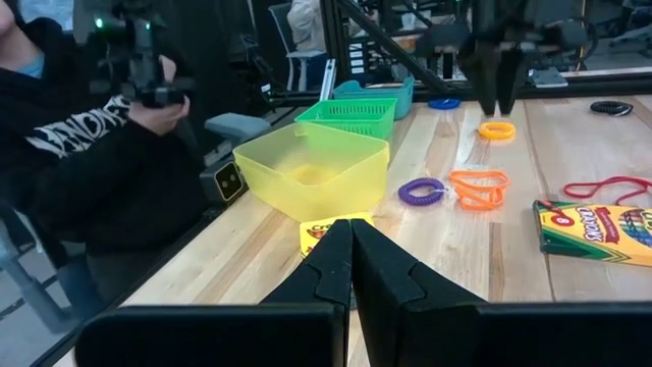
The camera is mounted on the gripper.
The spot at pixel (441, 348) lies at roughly 0.046 meters from the camera.
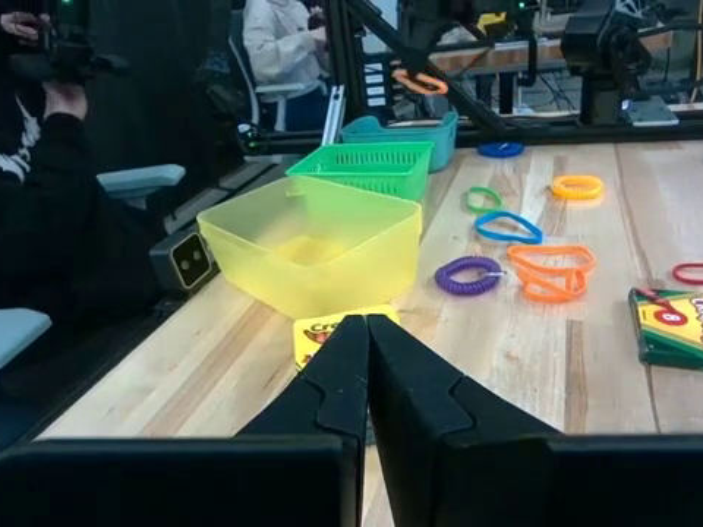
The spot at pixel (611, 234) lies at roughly 0.442 meters from the camera.
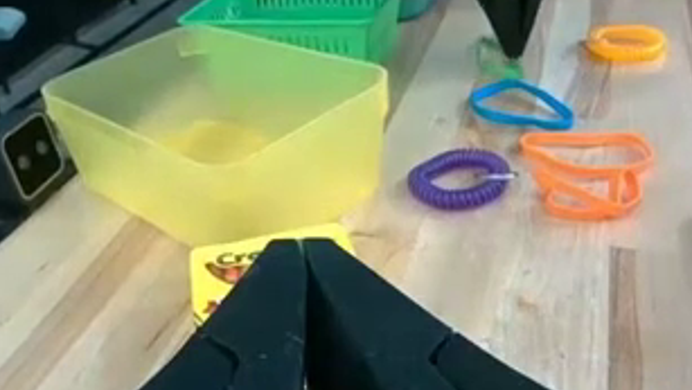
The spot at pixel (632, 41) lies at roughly 0.554 meters from the camera.
